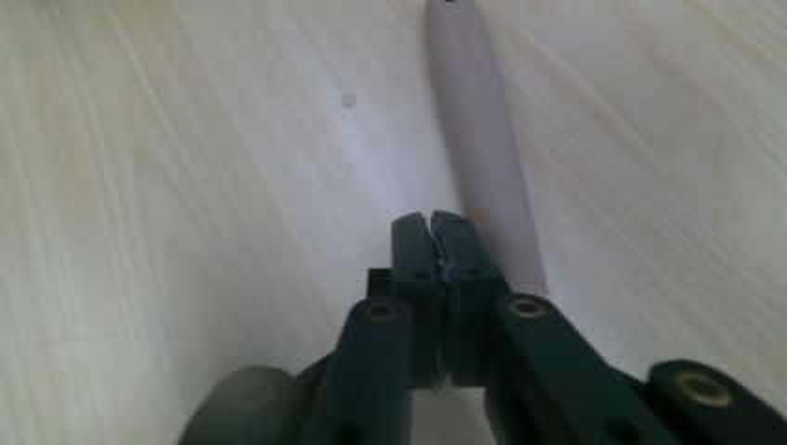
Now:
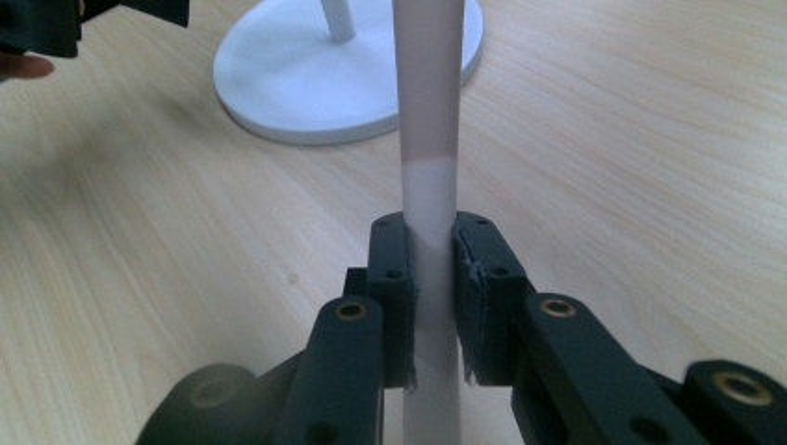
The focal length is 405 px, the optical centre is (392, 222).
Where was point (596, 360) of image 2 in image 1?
on the gripper
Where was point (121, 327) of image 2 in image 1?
[118, 118]
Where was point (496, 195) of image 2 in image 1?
[649, 48]
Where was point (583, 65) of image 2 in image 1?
out of view
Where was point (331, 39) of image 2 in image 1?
out of view
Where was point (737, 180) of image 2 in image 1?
out of view
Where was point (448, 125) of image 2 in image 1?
moved
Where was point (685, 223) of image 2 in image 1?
out of view
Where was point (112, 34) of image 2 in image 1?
out of view
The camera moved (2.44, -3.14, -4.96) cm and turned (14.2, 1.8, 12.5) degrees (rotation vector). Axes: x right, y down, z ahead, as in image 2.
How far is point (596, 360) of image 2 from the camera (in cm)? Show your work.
Match in image 1: it moves with the camera, so can't triangulate
Depth by eye ≈ 5.7 cm
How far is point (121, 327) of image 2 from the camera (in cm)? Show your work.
Match in image 1: (118, 118)
Lens distortion: small
Corrected for the turn = (118, 118) rotated by (-14.2, -1.8, -12.5) degrees = (98, 282)
Shift in y = 282 − 327 = -45 px
Pixels from centre = 282 − 222 = 60 px
Depth = (focal length × move down − pixels from centre × move ahead) ÷ shift = (405 × (-3.14) − 60 × (-4.96)) ÷ (-45) = (-1271.7 − (-297.6)) ÷ (-45) = -974.1 ÷ (-45) = 21.6 cm
